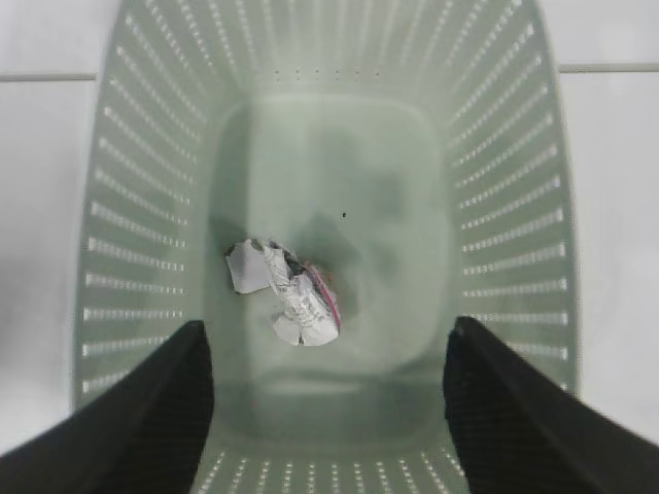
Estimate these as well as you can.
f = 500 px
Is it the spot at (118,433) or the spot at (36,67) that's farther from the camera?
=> The spot at (36,67)
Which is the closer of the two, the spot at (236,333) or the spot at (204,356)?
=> The spot at (204,356)
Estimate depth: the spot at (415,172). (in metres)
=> About 0.256 m
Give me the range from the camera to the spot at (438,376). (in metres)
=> About 0.240 m
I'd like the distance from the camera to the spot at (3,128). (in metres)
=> About 0.256 m
